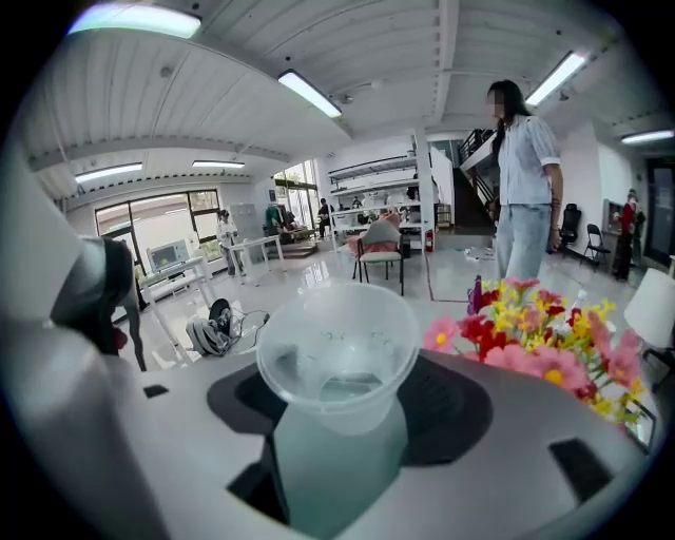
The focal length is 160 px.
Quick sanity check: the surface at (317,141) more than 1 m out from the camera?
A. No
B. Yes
B
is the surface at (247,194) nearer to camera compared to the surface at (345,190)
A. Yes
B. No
B
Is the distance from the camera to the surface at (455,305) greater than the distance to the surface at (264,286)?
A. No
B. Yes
A
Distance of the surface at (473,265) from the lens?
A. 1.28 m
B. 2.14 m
B
